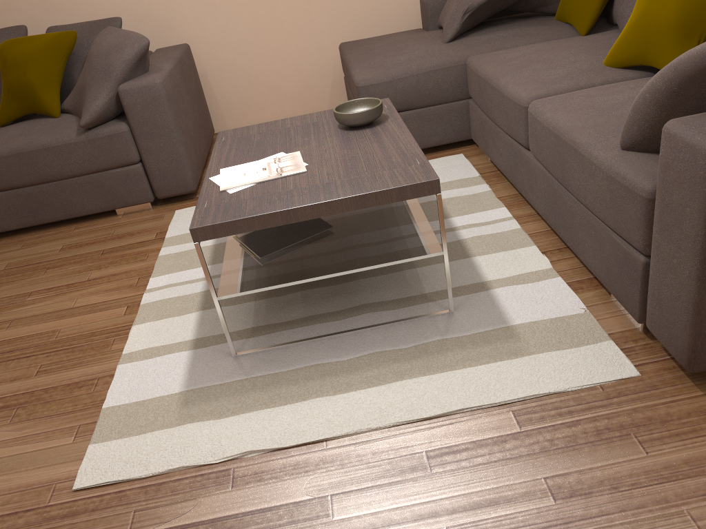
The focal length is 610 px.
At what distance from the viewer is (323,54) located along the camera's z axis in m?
4.84

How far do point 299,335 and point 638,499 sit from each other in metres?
1.28

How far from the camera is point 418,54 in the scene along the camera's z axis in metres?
3.68

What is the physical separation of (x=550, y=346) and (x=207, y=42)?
3.76m

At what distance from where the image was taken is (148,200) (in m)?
3.76

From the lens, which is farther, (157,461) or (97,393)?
(97,393)

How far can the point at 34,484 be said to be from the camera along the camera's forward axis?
6.32 ft

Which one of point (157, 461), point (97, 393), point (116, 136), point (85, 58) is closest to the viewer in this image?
point (157, 461)

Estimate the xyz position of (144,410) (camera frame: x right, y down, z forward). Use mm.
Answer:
(-728, 509, 2134)

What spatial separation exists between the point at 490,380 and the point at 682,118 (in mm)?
941

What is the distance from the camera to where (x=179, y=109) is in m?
3.74

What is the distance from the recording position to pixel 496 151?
3.26 m

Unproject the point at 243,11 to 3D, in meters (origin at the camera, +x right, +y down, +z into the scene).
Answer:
(-0.83, -1.92, 4.63)

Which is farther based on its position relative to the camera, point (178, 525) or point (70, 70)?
point (70, 70)

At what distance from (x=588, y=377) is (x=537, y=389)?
165mm

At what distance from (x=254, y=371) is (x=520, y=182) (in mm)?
1585

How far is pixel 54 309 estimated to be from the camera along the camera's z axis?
290 cm

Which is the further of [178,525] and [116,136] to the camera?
[116,136]

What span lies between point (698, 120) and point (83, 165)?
3.21m

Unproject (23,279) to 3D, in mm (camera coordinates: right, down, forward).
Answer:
(-1746, 82, 3243)

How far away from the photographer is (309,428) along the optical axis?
1.92 m

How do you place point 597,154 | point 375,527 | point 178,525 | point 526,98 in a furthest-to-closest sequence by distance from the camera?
point 526,98, point 597,154, point 178,525, point 375,527

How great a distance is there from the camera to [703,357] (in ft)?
5.69
